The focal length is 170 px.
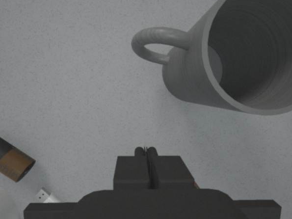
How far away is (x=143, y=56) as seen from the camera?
6.07 inches

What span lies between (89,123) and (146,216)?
15.1 cm

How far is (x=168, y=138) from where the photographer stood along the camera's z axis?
20.6 centimetres

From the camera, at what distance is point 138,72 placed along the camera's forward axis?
19.5 cm

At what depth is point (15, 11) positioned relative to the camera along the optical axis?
17.6 centimetres

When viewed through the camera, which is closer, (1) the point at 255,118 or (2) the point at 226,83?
(2) the point at 226,83

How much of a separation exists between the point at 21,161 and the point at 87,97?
0.303 feet

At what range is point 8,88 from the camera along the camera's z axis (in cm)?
18.4

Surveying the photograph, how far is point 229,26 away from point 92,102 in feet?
0.498

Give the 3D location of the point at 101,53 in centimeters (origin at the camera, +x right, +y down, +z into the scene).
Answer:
(-5.1, -6.3, 18.9)

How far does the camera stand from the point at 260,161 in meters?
0.219

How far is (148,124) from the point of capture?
20.2cm

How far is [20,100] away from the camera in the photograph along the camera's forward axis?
18.6 cm

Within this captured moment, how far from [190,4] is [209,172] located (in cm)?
19.5

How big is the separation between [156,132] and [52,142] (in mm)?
119

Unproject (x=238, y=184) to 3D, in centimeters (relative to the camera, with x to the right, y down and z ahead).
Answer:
(11.1, 8.9, 21.9)

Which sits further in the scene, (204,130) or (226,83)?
(204,130)

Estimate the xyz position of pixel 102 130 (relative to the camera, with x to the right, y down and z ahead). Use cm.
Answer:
(-5.0, 2.4, 19.8)

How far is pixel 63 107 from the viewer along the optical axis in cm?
19.1
